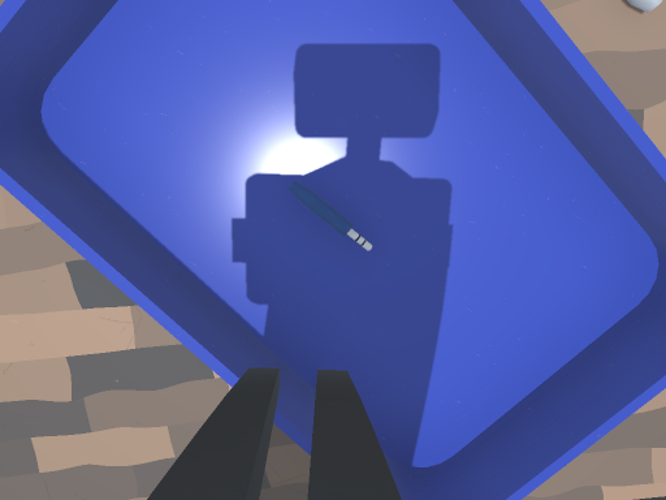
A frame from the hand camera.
please estimate depth for the tray at (424,166)
Roughly is fine. Answer in a sentence.

The tray at (424,166) is at a depth of 21 centimetres.

Calculate the distance from the plug at (327,214) to point (634,392). Roughly is fine. Answer in a sentence.

The segment joining the plug at (327,214) and point (634,392) has a length of 15 centimetres.

Estimate how far point (485,193) lies from the tray at (424,166) in the physical scene. Roughly is fine. Answer in a sentence.

Measured in 3D, the distance from the tray at (424,166) to point (485,193) is 3 centimetres.

Distance of point (113,177) from the lens? Roughly is fine. Answer in a sentence.

The distance between the lens and point (113,177) is 21 centimetres.

distance point (398,470) and point (455,294)
Roughly is fine. Answer in a sentence.

In the real scene, point (398,470) and point (455,294) are separated by 10 centimetres, point to point.

How far is point (320,60) from point (263,285)? Roughly is fine. Answer in a sentence.

The direct distance between point (320,60) and point (263,285) works out to 11 centimetres.

Point (398,470) or the plug at (327,214), farther from camera? Answer in a sentence.

Of point (398,470) and the plug at (327,214), the more distant from the viewpoint is point (398,470).

